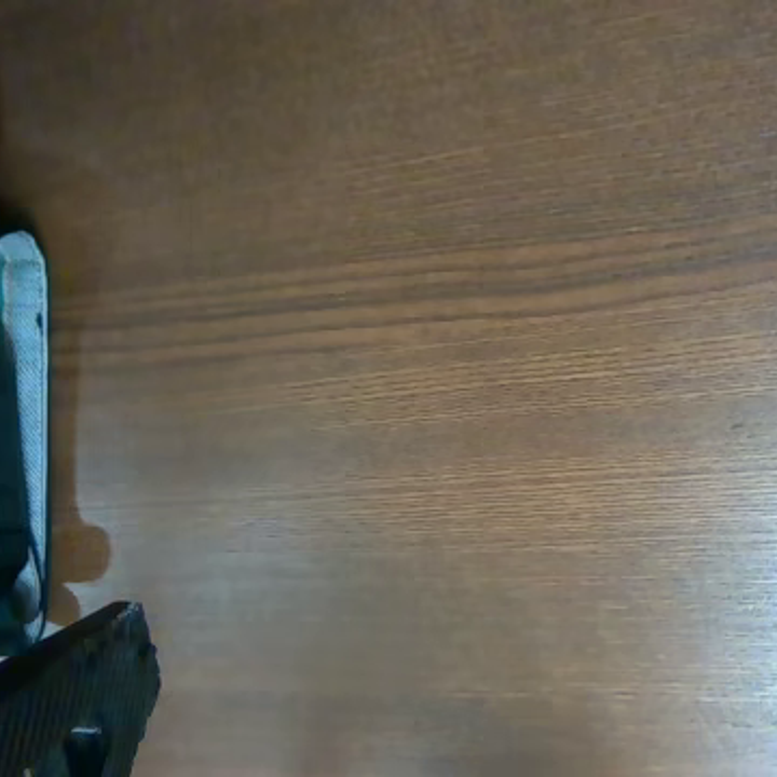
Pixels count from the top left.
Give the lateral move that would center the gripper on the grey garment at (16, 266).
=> left by 21.7 centimeters
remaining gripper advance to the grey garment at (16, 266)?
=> 24.5 centimeters
